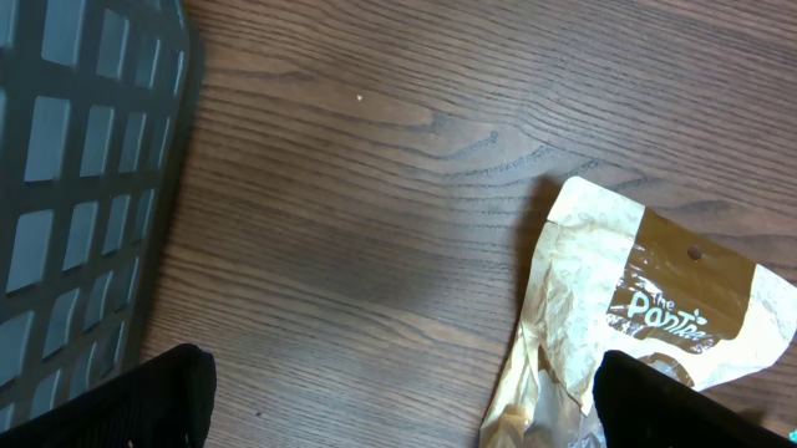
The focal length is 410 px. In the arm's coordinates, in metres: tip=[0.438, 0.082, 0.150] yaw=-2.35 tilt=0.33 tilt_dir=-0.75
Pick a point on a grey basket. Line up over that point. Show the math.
Grey basket: pixel (97, 54)
Going straight down, the gripper lands at: (400, 247)
Gap right in the image ≈ -0.102 m
Gap up in the image ≈ 0.085 m
Image right, in the arm's axes = (cos(yaw), sin(yaw)) = (cos(-2.35), sin(-2.35)) = (-0.703, -0.711)
Image up, in the arm's axes = (-sin(yaw), cos(yaw)) = (0.711, -0.703)
Move = gap right * image right + gap up * image up = -0.102 * (-0.703, -0.711) + 0.085 * (0.711, -0.703) = (0.132, 0.013) m
Goal = tip + move = (0.438, 0.082) + (0.132, 0.013) = (0.570, 0.095) m
Length of the move = sqrt(0.132^2 + 0.013^2) = 0.133 m
Lined up to begin with (within 0.02 m)? 0.133 >= 0.02, so no
